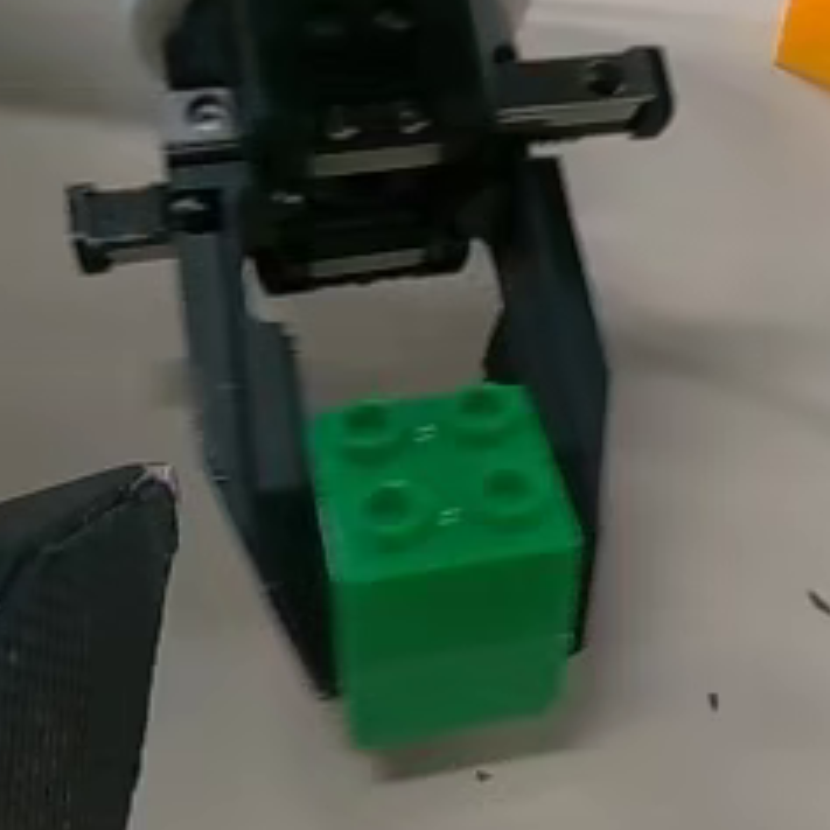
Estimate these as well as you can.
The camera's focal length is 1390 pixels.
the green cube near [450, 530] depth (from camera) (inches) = 7
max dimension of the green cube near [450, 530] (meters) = 0.05
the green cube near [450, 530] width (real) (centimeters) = 3
